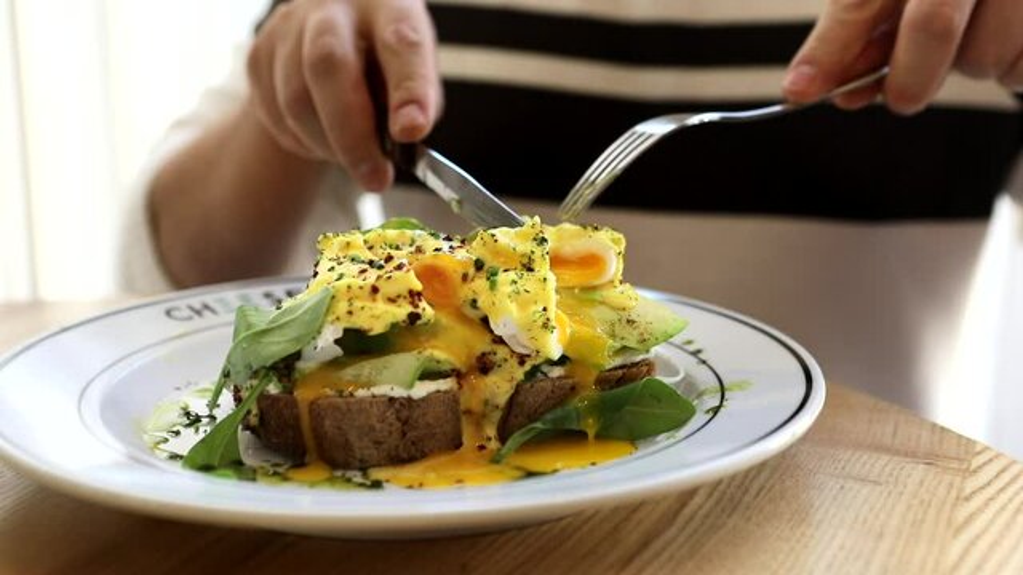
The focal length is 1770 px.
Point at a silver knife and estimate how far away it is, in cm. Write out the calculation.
Location: (453, 186)
Opposite edges: (386, 139), (518, 226)
Size in pixels = sqrt((518 - 386)**2 + (226 - 139)**2) = 158 px
Physical size ~ 6.2 cm
Depth = focal length * physical size / size in pixels = 1770 * 6.2 / 158 = 69.5 cm
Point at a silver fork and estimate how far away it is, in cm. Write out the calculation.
Location: (667, 126)
Opposite edges: (558, 210), (887, 69)
Size in pixels = sqrt((887 - 558)**2 + (210 - 69)**2) = 358 px
Physical size ~ 13.7 cm
Depth = focal length * physical size / size in pixels = 1770 * 13.7 / 358 = 67.7 cm
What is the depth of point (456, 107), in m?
0.981
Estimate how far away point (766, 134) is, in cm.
93.2
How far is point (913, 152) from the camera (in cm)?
93.7
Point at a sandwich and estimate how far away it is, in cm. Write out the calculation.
Location: (448, 358)
Opposite edges: (218, 387), (683, 325)
Size in pixels = sqrt((683 - 218)**2 + (387 - 325)**2) = 469 px
Physical size ~ 14.8 cm
Depth = focal length * physical size / size in pixels = 1770 * 14.8 / 469 = 55.9 cm
